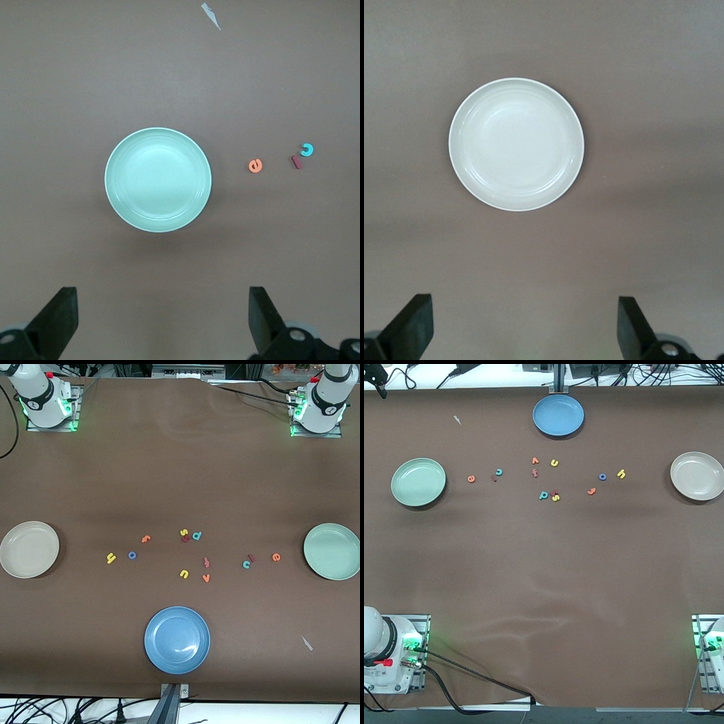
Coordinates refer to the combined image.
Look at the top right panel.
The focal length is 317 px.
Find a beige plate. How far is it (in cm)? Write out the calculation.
Pixel: (517, 144)
Endpoints: (448, 144), (584, 144)
Span in pixels = 584 − 448 = 136 px
True span ≈ 19.8 cm
Distance from the camera = focal length × true span / span in pixels = 317 × 19.8 / 136 = 46.2 cm
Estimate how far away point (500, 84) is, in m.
0.439
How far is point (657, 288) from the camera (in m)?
0.574
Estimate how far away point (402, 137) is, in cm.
47.9
